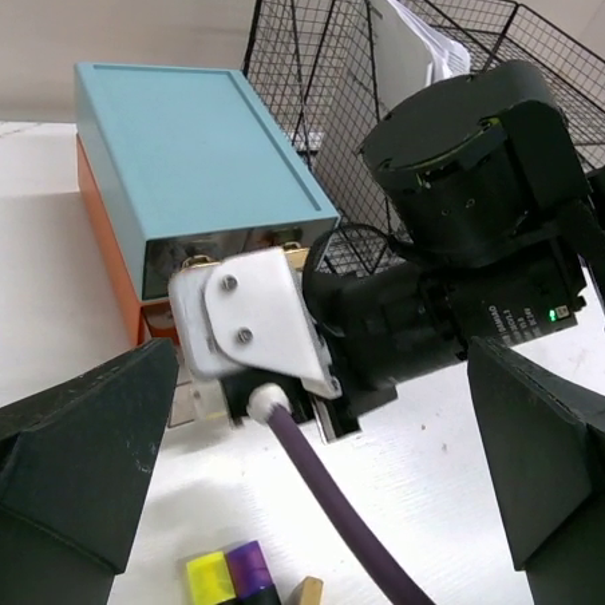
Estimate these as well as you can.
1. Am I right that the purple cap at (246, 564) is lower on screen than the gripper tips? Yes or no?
yes
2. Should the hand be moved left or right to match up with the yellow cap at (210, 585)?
left
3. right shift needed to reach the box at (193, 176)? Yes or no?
no
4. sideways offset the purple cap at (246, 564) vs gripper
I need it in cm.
left: 5.8 centimeters
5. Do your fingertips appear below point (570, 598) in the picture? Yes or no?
no
